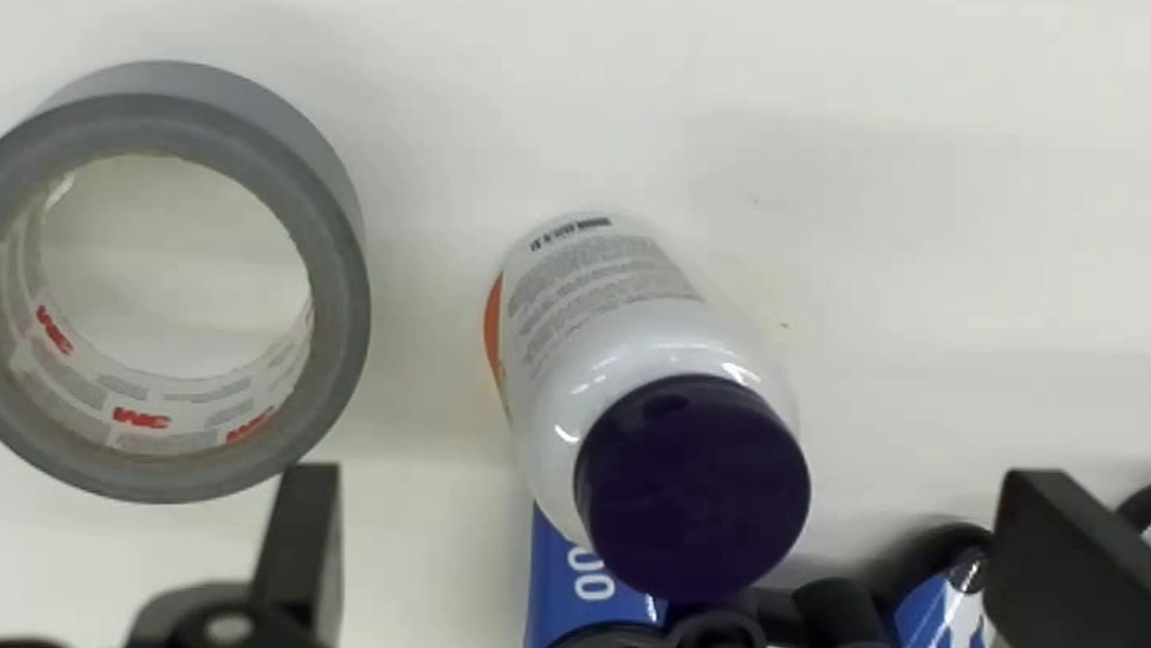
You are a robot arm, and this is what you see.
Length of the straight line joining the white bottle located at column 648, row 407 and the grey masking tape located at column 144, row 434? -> 13.8 cm
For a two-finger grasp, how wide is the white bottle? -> 5.7 cm
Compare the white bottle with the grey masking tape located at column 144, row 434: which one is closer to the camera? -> the white bottle
